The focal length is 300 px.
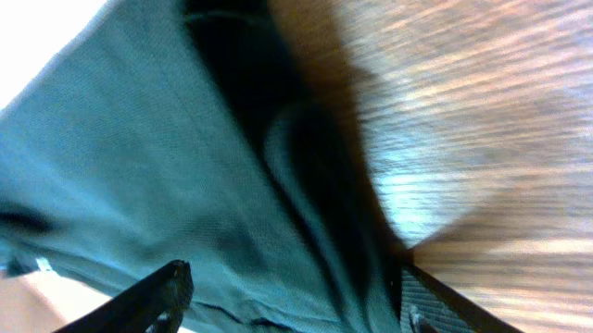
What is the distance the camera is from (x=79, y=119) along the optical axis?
12.7cm

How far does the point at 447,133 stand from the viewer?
66 millimetres

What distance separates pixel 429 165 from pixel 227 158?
0.056 metres

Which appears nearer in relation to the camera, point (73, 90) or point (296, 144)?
point (296, 144)

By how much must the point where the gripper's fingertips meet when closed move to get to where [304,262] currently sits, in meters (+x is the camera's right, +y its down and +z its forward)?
(0.004, -0.004, 0.000)

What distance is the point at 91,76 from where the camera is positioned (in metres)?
0.107

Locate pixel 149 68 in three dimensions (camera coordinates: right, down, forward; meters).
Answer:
(-0.043, -0.029, 0.089)

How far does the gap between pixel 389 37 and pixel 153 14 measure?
0.059 metres

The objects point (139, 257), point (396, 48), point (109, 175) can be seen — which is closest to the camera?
point (396, 48)

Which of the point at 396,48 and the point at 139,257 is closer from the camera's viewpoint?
the point at 396,48

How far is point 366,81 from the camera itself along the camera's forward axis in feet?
0.225

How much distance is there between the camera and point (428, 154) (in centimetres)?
7.1

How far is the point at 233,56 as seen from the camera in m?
0.077

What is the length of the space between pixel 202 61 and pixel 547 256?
3.80 inches

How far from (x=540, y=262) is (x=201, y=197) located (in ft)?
0.334

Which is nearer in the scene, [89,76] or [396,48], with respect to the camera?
[396,48]

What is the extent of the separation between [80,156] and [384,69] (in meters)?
0.147

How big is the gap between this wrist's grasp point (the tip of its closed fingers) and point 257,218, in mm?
21

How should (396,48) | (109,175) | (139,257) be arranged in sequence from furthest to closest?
(139,257) > (109,175) > (396,48)

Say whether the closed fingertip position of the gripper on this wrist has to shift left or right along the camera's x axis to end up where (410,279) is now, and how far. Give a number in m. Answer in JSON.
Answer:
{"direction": "right", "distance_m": 0.034}

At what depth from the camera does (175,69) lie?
83 mm

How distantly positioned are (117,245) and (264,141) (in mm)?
143

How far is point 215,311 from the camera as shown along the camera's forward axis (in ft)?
0.501

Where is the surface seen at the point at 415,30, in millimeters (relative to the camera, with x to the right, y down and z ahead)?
(24, -27, 58)

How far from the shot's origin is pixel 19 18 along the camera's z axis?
0.396ft

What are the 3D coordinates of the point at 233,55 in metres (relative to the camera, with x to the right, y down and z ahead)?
(-0.016, -0.028, 0.077)

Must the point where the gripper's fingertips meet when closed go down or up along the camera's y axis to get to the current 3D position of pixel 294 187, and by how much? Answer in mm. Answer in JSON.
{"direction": "up", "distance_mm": 29}
